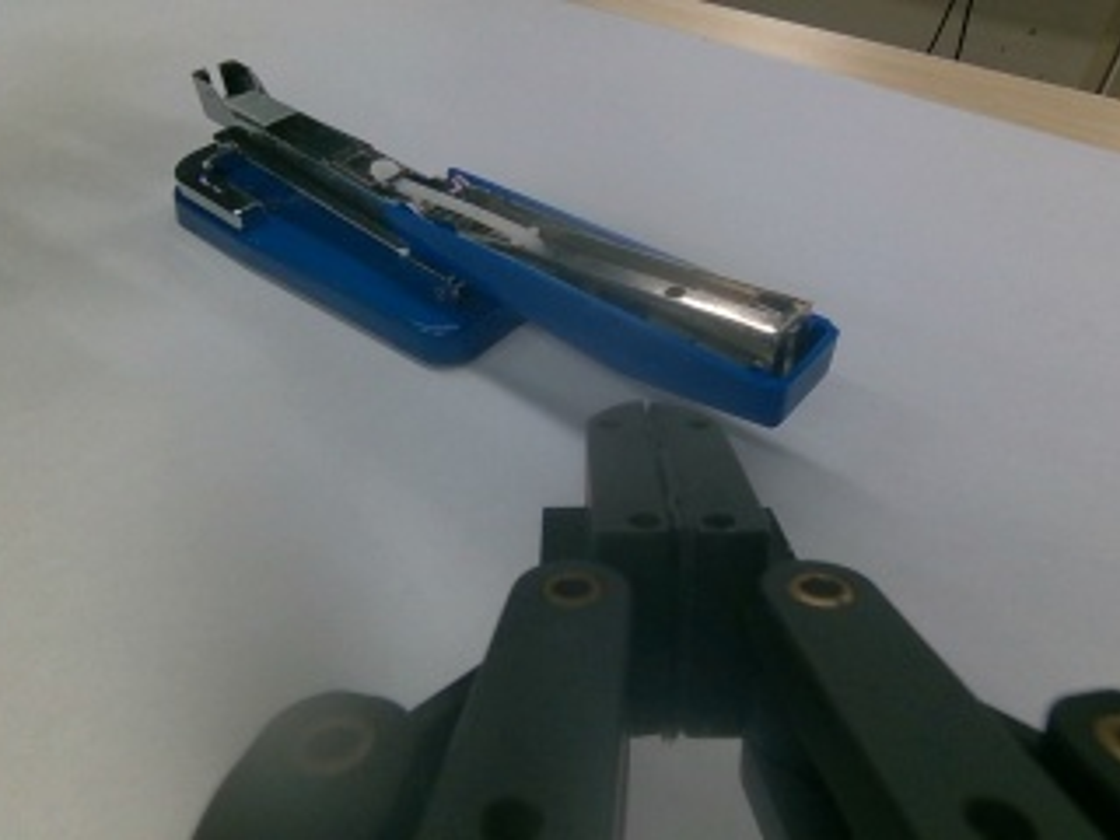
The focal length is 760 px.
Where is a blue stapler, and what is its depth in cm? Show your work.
Position in the image: (439, 257)
Endpoints: (451, 361), (520, 197)
Size in pixels = sqrt((520 - 451)^2 + (361 - 197)^2) = 178 px
Physical size: about 4.4 cm
Depth = focal length * physical size / size in pixels = 760 * 4.4 / 178 = 18.8 cm
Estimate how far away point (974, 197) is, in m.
0.246
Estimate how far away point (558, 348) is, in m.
0.199
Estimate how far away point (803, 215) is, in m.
0.241
